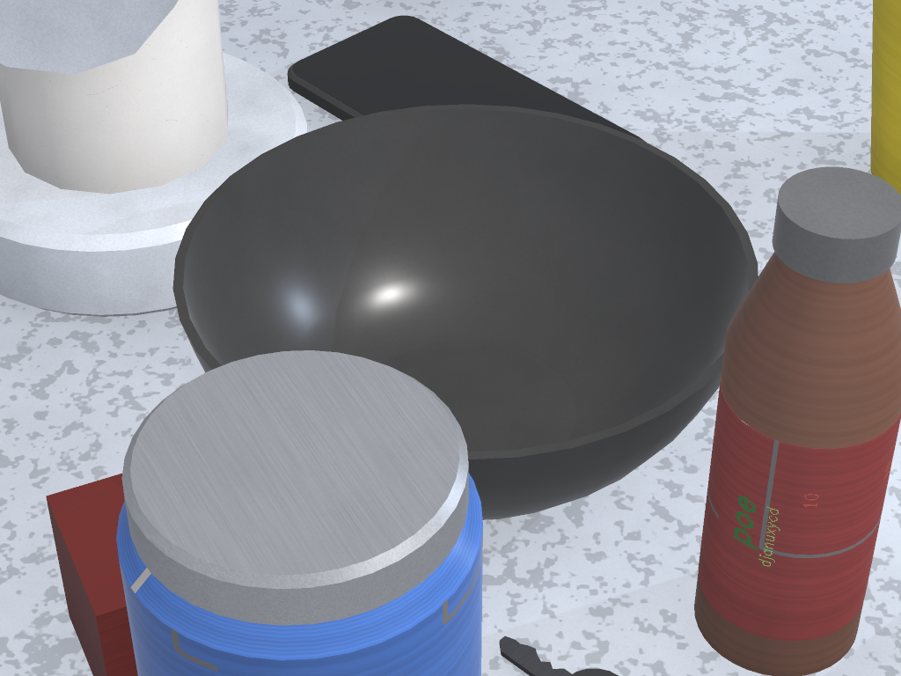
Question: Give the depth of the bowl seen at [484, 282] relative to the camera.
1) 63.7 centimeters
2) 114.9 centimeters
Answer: 1

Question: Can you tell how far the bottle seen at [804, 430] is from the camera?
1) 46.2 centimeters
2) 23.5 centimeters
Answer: 1

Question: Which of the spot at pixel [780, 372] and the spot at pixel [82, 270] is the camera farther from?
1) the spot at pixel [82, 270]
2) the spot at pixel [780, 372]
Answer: 1

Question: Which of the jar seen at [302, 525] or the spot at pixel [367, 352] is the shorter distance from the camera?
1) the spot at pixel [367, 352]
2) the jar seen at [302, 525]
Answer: 2

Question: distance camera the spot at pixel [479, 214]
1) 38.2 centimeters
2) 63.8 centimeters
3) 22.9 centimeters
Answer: 2

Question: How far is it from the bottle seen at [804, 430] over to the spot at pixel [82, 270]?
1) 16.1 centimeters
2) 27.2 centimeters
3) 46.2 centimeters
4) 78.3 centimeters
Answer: 2

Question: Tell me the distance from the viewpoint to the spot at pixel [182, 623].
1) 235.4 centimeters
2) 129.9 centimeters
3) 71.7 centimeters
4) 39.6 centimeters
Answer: 4

